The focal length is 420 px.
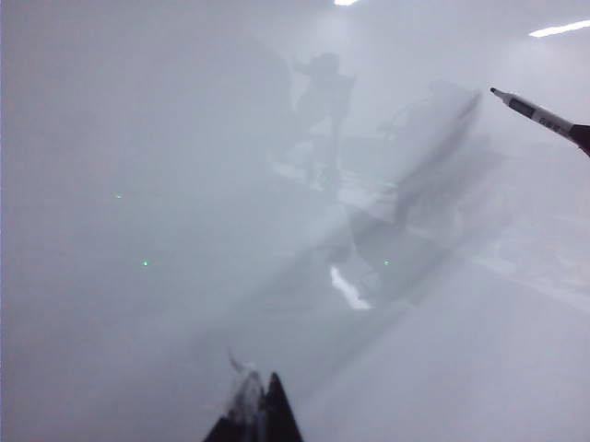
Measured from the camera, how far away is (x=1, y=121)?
0.735ft

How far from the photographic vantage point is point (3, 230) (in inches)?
8.72
